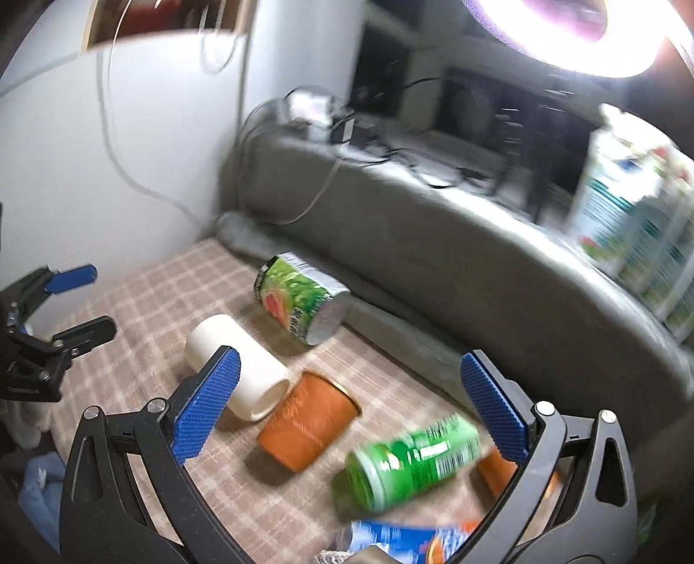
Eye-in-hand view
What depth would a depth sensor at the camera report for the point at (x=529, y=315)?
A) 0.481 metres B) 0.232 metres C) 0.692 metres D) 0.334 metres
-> B)
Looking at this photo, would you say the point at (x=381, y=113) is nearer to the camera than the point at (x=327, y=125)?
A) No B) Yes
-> A)
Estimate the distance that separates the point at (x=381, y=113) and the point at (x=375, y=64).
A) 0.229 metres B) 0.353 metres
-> A)
